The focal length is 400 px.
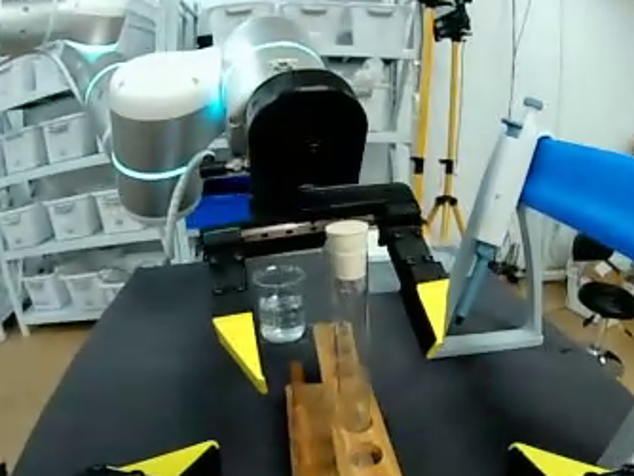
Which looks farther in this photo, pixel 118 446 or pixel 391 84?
pixel 391 84

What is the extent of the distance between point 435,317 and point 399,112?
7.162 feet

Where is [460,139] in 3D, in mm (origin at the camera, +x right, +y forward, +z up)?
(902, 2436, 667)

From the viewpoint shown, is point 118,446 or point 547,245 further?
point 547,245

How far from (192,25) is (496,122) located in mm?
1979

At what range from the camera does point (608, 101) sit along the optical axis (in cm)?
241.5

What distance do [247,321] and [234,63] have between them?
0.25 meters

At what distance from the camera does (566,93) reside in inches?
94.16

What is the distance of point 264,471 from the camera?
0.30 metres

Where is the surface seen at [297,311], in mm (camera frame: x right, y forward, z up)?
(-26, 496, -92)

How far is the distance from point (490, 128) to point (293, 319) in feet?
7.90

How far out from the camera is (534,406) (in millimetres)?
345

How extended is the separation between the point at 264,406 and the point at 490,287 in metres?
0.44

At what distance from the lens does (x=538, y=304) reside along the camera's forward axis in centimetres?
44.1

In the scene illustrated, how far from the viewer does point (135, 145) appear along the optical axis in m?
0.34

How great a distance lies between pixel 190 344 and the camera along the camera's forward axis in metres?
0.50

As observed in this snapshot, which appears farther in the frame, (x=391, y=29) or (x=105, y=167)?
(x=105, y=167)

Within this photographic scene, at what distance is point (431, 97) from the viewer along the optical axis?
7.528 feet

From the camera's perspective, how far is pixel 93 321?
213.6 cm

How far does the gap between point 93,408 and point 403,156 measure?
2230 mm

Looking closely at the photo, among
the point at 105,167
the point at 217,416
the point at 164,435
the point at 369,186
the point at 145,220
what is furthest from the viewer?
the point at 105,167

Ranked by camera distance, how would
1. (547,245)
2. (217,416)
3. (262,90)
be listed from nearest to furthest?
(262,90) → (217,416) → (547,245)

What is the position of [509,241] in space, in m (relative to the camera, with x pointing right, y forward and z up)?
(1.363, 2.631, 0.009)
